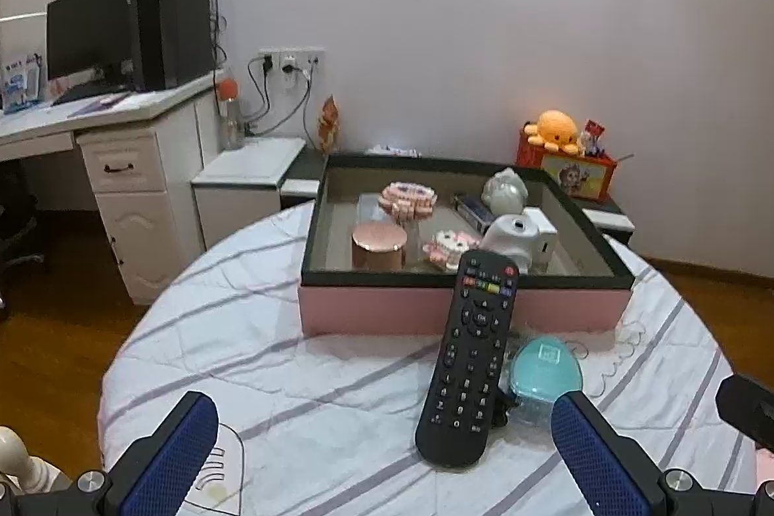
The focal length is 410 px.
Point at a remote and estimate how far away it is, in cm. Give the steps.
Pixel: (467, 364)
Edges: (439, 352), (502, 368)
Apparent span = √((502 − 439)² + (368 − 352)²) = 65 px
Actual span ≈ 4.2 cm
Distance = focal length × actual span / apparent span = 410 × 4.2 / 65 = 26.5 cm
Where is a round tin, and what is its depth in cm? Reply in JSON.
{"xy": [378, 245], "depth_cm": 31.7}
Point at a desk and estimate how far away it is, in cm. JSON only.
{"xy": [82, 121], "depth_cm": 87.0}
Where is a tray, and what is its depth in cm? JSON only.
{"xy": [380, 310], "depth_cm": 30.0}
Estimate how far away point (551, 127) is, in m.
1.18
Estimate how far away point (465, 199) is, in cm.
46.8
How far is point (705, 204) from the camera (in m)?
1.45
